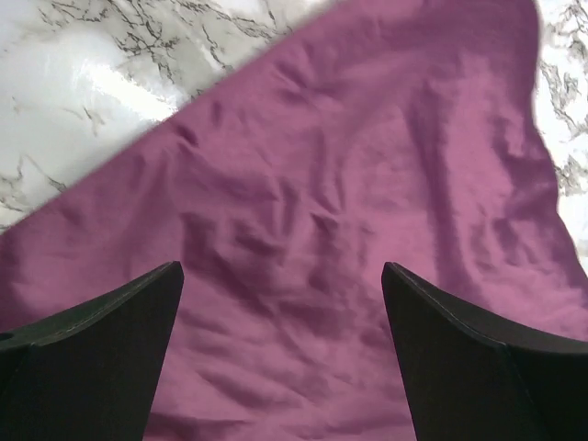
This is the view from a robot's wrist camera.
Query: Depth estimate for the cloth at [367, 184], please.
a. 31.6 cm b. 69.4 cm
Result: a
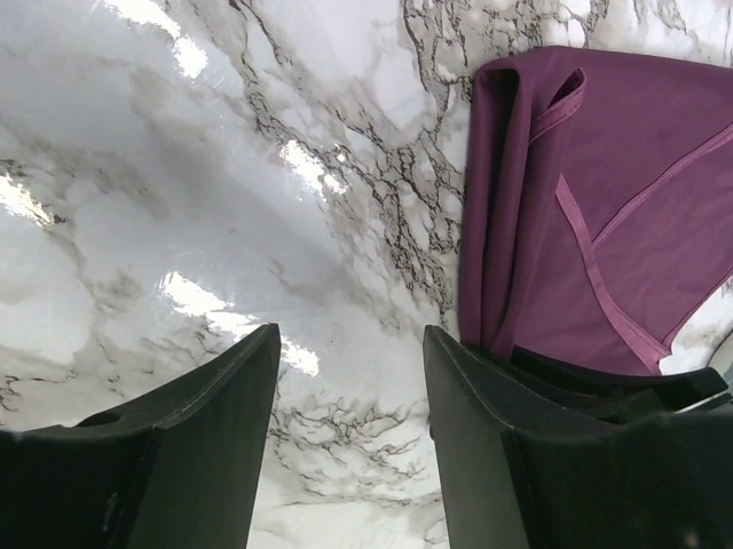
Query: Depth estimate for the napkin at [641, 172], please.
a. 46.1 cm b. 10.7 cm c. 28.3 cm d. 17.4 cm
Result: c
